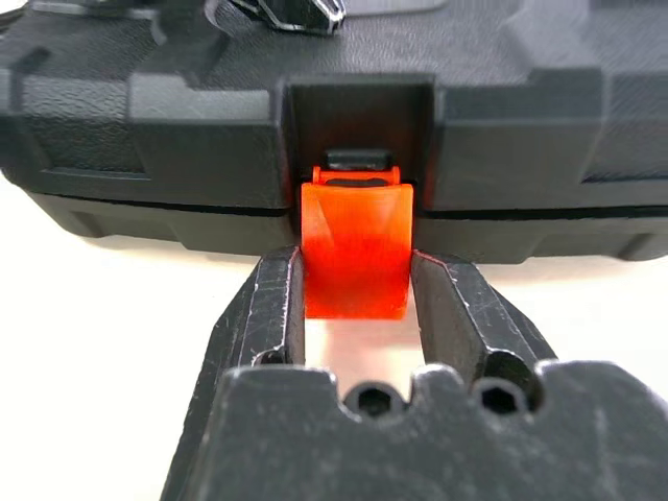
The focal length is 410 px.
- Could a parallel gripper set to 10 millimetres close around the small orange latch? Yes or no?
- no
